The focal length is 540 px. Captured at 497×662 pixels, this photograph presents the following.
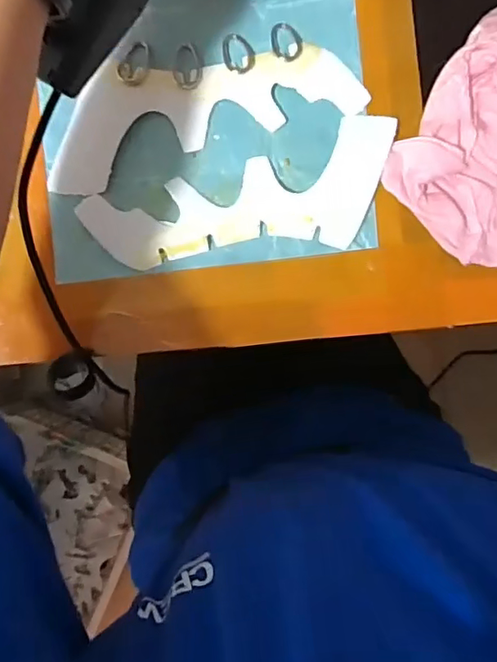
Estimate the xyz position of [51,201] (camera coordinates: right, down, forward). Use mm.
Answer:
(-132, -87, 356)

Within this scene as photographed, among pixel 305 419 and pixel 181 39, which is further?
pixel 305 419

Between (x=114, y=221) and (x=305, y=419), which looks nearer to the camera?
(x=114, y=221)

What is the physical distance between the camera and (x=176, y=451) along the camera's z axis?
0.54 meters

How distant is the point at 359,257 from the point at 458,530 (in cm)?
18.3

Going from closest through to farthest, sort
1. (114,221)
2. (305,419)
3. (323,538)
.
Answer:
(323,538)
(114,221)
(305,419)

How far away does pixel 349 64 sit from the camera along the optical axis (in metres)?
0.37

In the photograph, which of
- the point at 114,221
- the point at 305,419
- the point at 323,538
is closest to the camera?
the point at 323,538

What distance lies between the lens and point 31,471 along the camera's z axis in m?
0.97

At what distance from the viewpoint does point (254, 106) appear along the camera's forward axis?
0.37 meters

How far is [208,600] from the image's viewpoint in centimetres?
25.0

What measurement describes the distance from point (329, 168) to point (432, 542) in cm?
23.8

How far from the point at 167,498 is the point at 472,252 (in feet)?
1.11

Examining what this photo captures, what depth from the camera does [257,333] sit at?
1.211ft

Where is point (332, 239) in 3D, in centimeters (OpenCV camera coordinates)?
(5.7, -6.3, 36.8)

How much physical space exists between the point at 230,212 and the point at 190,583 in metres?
0.23

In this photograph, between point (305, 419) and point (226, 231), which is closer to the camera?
point (226, 231)

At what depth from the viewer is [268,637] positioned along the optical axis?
8.52 inches

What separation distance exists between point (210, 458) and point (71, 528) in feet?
2.01

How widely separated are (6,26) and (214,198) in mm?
175

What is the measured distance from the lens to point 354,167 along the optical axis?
1.202ft

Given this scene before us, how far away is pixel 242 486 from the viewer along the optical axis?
1.230 ft

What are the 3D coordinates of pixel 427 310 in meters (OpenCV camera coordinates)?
(0.124, -0.015, 0.375)
